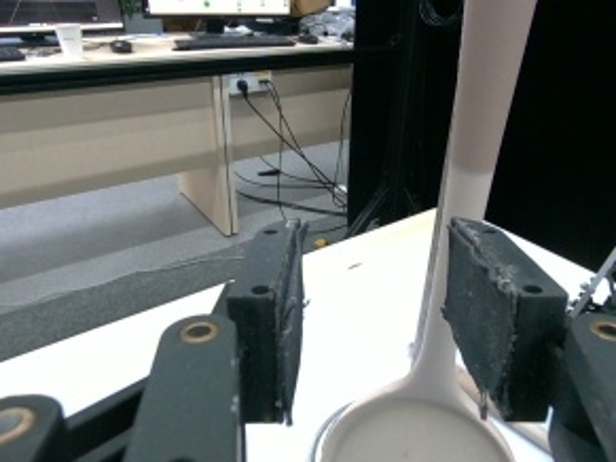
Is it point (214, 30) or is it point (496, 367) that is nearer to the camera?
point (496, 367)

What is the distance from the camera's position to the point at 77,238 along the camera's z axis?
76.07 inches

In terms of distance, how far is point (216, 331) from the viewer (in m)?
0.071

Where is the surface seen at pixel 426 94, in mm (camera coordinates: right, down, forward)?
(392, -451, 1487)

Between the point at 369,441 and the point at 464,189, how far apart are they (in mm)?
109

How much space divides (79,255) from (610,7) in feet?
6.135

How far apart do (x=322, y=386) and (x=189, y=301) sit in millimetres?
222

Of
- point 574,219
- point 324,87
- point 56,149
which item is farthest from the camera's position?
point 324,87

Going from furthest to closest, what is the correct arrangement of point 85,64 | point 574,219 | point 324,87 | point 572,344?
point 324,87, point 574,219, point 85,64, point 572,344

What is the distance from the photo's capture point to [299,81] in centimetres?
177.0

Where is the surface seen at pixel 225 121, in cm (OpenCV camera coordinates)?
(-29.6, -39.5, 168.1)

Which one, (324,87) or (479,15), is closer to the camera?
(479,15)

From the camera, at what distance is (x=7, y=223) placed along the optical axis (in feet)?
6.712

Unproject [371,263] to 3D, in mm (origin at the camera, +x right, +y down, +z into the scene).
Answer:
(82, 42, 587)

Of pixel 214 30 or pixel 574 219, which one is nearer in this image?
pixel 574 219

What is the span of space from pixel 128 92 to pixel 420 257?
4.086 ft

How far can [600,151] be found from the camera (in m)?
1.099

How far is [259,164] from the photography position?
2.566 metres

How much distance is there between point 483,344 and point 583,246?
1326 mm

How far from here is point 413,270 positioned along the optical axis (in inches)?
22.60

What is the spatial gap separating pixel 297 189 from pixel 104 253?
916mm

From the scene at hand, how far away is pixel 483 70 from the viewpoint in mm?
135

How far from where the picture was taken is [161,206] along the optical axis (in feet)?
7.146
